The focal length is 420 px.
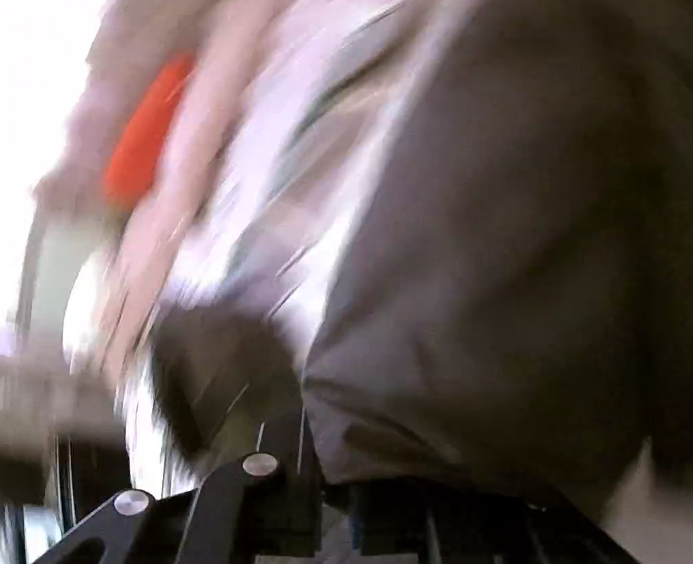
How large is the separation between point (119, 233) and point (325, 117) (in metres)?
1.036

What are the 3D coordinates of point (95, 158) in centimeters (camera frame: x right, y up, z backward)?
(-83.0, 41.1, -115.2)

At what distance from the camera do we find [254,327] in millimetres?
553

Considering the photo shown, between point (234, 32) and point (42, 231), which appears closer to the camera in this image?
point (234, 32)

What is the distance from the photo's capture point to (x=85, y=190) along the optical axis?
1.190 meters

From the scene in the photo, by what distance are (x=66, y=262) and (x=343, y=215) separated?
132.2cm

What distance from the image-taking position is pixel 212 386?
1.696 ft

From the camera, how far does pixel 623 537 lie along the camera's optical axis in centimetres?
18.4

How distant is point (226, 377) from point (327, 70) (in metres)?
0.457

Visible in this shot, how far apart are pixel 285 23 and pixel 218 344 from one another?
0.655m

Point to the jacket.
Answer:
[580, 240]

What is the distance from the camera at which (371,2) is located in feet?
1.646

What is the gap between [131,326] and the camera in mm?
1184

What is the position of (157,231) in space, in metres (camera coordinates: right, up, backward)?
(-0.530, 0.144, -1.079)

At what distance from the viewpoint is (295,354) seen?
0.507 metres

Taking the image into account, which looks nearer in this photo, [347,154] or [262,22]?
[347,154]

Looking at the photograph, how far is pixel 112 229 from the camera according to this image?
130.0cm

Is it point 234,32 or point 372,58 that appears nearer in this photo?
point 372,58
